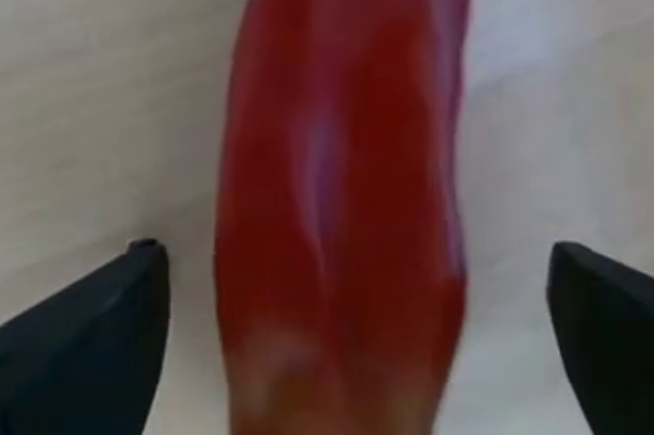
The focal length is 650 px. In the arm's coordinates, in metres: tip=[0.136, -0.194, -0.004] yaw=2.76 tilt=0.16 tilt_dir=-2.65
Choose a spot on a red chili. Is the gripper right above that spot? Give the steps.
Red chili: pixel (352, 207)
Spot straight below the gripper: (360, 278)
Error right in the picture ~ -0.005 m
Error up in the picture ~ 0.018 m
Picture right, in the arm's axes = (cos(yaw), sin(yaw)) = (cos(2.76), sin(2.76)) = (-0.928, 0.372)
Picture up, in the arm's axes = (-sin(yaw), cos(yaw)) = (-0.372, -0.928)
Move = error right * picture right + error up * picture up = -0.005 * (-0.928, 0.372) + 0.018 * (-0.372, -0.928) = (-0.002, -0.019) m
Goal = tip + move = (0.136, -0.194) + (-0.002, -0.019) = (0.134, -0.213) m
Length of the move = sqrt((-0.002)**2 + (-0.019)**2) = 0.019 m
Lined up (within 0.02 m)? 0.019 < 0.02, so yes
